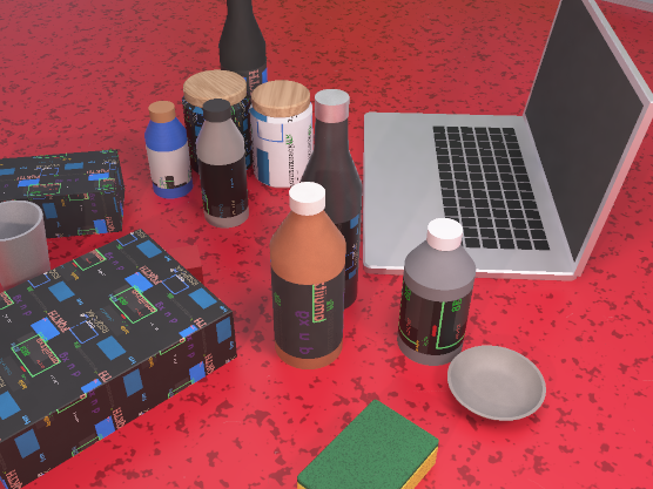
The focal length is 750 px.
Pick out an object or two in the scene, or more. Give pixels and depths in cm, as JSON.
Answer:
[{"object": "sponge", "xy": [368, 468], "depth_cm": 58.9}, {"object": "jar", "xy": [281, 133], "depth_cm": 88.2}, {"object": "bottle", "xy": [308, 282], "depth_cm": 63.8}, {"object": "cup", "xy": [14, 251], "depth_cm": 72.3}]

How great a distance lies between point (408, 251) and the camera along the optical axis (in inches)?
32.57

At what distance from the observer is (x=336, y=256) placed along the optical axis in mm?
637

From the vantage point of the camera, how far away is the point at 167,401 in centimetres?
67.7

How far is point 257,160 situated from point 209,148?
119 millimetres

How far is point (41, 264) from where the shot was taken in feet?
2.485

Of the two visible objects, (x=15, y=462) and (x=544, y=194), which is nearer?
(x=15, y=462)

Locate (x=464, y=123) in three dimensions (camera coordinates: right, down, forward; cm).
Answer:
(19.2, -16.9, 104.4)

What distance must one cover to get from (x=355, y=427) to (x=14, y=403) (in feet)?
0.905

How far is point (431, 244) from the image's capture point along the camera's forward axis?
64.9 centimetres

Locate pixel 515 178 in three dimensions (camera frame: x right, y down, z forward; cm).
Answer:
(23.6, -8.2, 93.9)

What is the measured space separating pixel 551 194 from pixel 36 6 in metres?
1.030

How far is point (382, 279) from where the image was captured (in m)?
0.809

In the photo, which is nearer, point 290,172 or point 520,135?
point 290,172

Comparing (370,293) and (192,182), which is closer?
(370,293)

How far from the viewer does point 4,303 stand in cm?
68.4

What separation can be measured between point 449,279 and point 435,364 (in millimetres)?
103

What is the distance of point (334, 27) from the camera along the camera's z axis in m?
1.326
